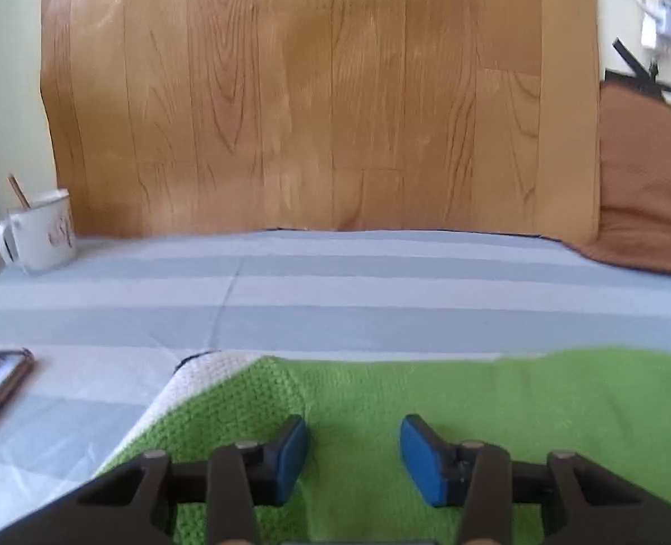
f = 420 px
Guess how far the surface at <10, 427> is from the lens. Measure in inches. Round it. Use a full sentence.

Measured from the camera, the surface at <10, 427> is 7 inches away.

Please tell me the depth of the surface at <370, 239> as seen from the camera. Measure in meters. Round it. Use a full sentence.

The surface at <370, 239> appears at a camera distance of 0.44 meters.

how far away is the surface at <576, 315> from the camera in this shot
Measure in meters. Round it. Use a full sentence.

The surface at <576, 315> lies at roughly 0.27 meters from the camera.

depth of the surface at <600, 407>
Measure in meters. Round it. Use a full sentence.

Relative to the camera, the surface at <600, 407> sits at a depth of 0.13 meters.

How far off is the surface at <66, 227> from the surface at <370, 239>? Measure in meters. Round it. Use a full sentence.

The straight-line distance between the surface at <370, 239> and the surface at <66, 227> is 0.37 meters.

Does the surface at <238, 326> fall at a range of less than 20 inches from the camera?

yes

